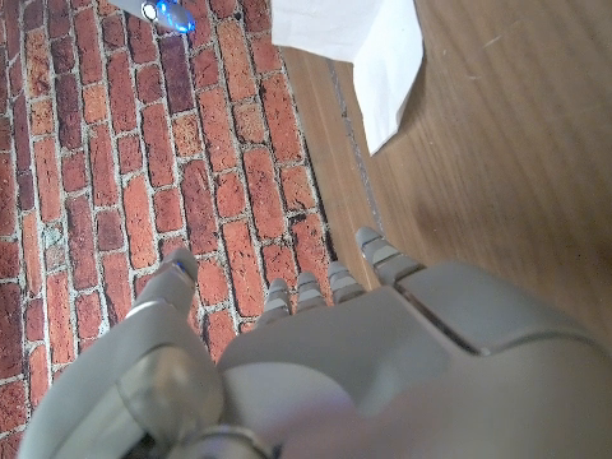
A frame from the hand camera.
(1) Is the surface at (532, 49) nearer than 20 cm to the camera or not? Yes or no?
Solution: Yes
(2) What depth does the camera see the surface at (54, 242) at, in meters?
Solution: Approximately 0.547 m
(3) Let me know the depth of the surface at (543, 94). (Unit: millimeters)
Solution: Approximately 118 mm
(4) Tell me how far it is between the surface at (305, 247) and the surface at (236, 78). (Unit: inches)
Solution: Approximately 14.9 in
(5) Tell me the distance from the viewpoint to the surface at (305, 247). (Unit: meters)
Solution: Approximately 0.567 m
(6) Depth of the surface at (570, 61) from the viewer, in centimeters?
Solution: Approximately 10.7 cm
